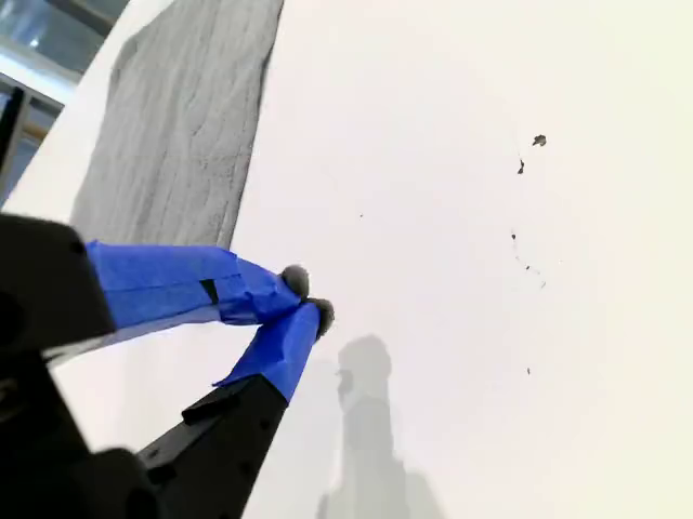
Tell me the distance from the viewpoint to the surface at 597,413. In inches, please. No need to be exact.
3 in
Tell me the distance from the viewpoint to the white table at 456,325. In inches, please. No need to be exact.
3 in
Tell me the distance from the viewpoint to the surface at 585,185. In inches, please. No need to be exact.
3 in
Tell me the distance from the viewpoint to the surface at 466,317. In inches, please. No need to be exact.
3 in
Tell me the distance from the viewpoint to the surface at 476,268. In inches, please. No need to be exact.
3 in
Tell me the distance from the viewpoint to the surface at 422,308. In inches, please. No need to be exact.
4 in
